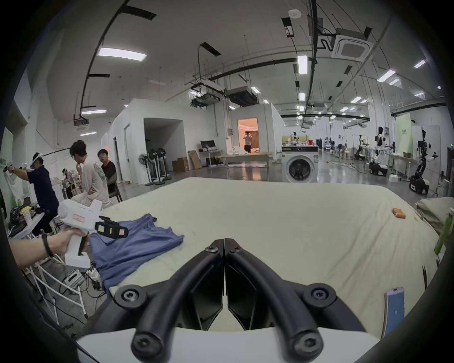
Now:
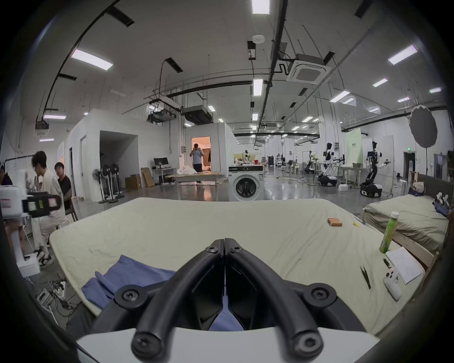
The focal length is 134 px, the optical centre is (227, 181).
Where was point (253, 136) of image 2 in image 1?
[300, 117]
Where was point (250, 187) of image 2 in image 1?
[303, 169]
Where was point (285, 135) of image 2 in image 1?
[333, 117]
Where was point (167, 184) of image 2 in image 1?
[214, 166]
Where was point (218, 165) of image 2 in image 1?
[266, 147]
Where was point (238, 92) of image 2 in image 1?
[281, 71]
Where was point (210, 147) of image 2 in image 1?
[257, 129]
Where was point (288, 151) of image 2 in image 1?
[336, 134]
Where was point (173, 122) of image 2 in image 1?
[217, 105]
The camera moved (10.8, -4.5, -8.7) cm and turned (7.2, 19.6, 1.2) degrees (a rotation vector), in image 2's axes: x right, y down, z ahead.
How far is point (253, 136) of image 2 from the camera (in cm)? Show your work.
Match in image 1: (300, 117)
Lens distortion: too large to triangulate
Estimated depth ≈ 830.9 cm
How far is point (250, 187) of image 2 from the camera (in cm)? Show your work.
Match in image 1: (303, 169)
Lens distortion: too large to triangulate
Estimated depth ≈ 234.6 cm
